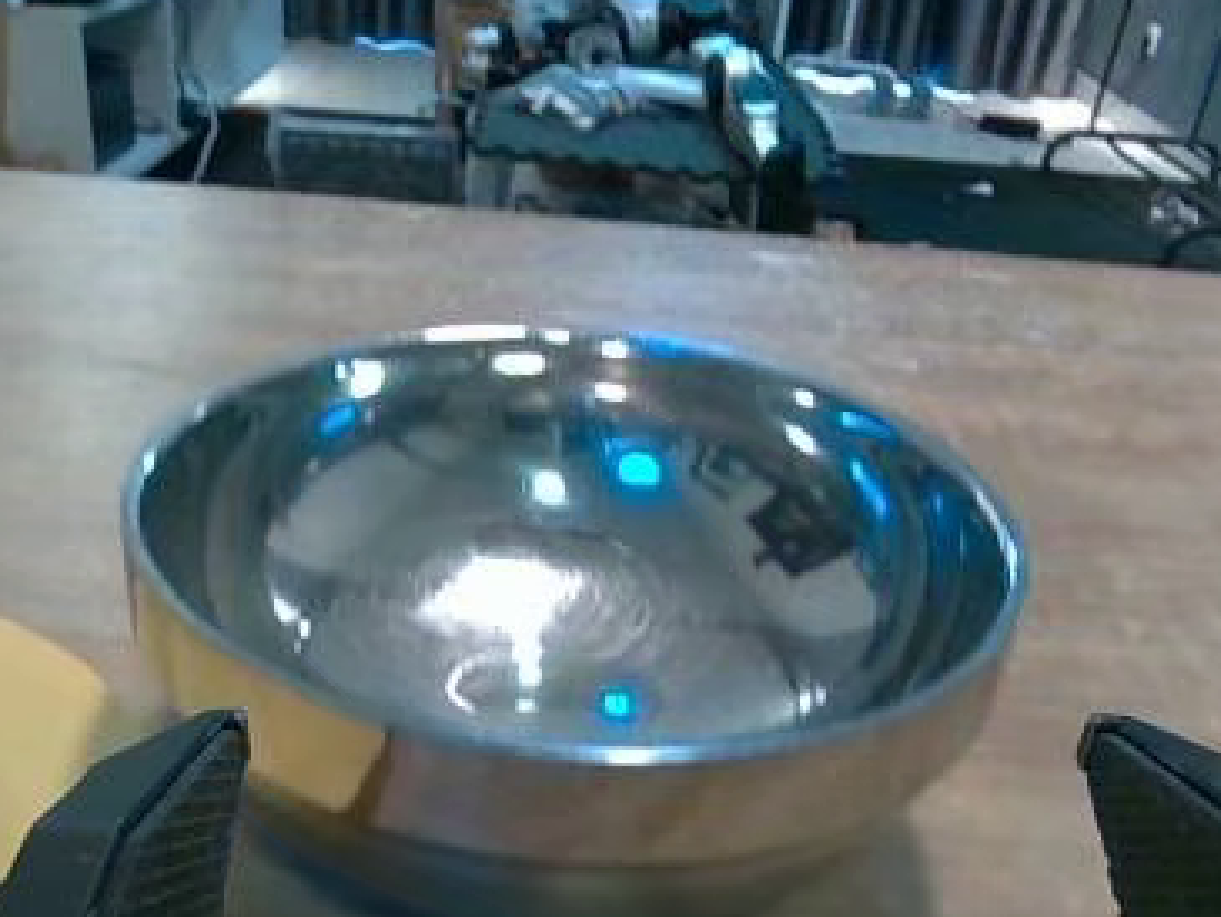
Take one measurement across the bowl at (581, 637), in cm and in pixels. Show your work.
True size ≈ 13.6 cm
Opposite edges: (136, 603), (993, 670)
Apparent size = √((993 − 136)² + (670 − 603)²) = 860 px
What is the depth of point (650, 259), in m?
0.613
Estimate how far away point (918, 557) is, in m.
0.270
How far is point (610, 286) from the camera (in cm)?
57.4
